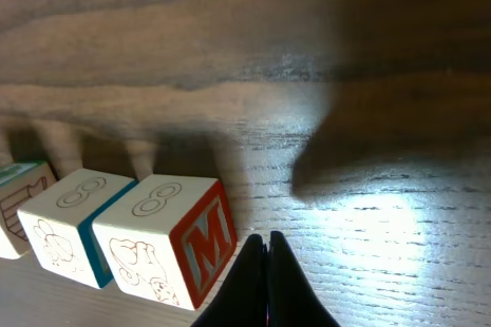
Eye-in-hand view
Give me the width of the red-faced cube at [165, 230], please. I need it in mm. Roughly is fine. Answer: 45
I'd like the distance from the camera to the red-faced cube at [165, 230]. I need it in mm. Roughly is fine. Answer: 93
